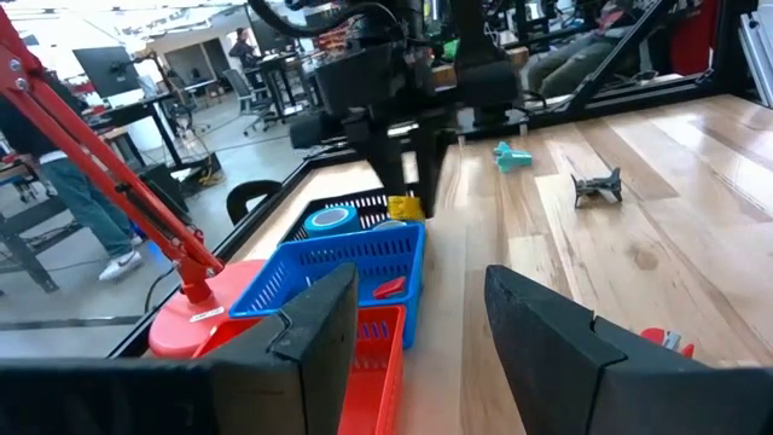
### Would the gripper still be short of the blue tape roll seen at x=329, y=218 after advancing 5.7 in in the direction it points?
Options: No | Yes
Yes

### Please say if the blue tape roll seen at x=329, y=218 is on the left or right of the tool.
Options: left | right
left

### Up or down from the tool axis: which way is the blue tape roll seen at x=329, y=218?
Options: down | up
down

